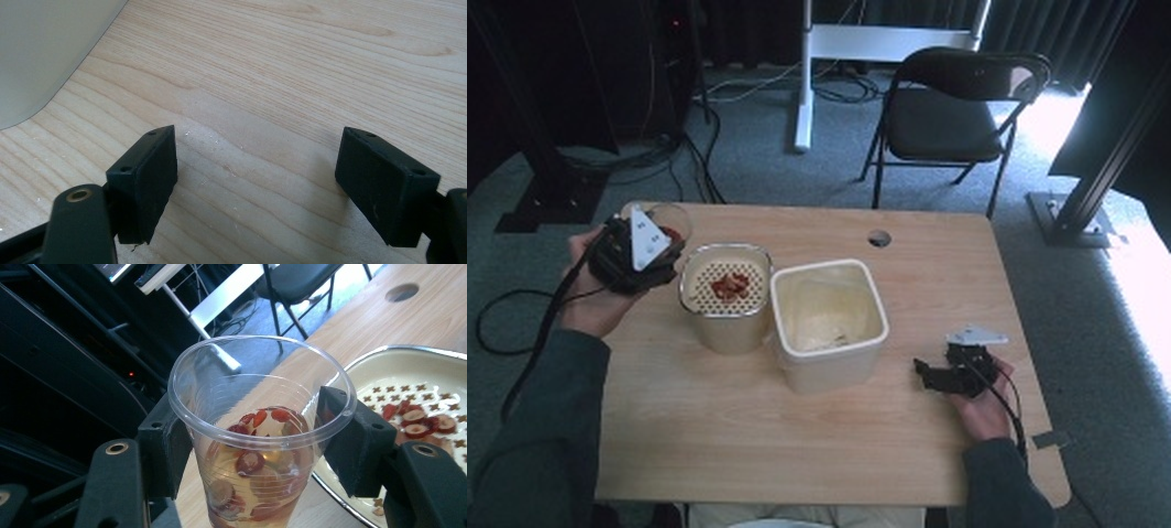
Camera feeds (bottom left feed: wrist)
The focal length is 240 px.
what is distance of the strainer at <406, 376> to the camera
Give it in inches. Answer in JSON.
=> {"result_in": 8.3}
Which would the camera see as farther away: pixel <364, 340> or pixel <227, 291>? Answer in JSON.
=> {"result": "pixel <227, 291>"}
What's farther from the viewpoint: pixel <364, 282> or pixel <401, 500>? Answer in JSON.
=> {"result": "pixel <364, 282>"}
